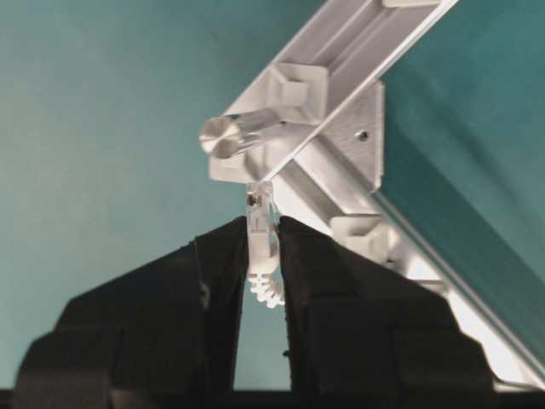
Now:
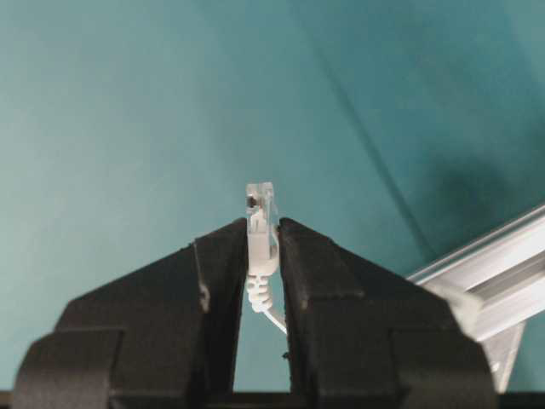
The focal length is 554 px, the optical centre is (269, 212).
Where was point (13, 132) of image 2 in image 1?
out of view
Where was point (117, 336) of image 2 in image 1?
on the gripper
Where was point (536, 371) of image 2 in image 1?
[423, 139]
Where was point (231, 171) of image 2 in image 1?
[92, 30]
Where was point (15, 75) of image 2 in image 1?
out of view
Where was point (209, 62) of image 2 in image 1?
out of view
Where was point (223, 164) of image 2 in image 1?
[83, 25]
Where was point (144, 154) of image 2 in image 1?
[12, 39]
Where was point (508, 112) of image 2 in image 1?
out of view
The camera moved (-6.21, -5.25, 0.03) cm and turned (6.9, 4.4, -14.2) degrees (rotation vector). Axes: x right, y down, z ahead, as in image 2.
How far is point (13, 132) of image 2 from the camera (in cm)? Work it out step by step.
Match in image 1: out of view, so can't triangulate
Depth by eye ≈ 27.5 cm
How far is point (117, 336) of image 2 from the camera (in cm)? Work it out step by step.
Match in image 1: it moves with the camera, so can't triangulate
Depth by eye ≈ 7.5 cm
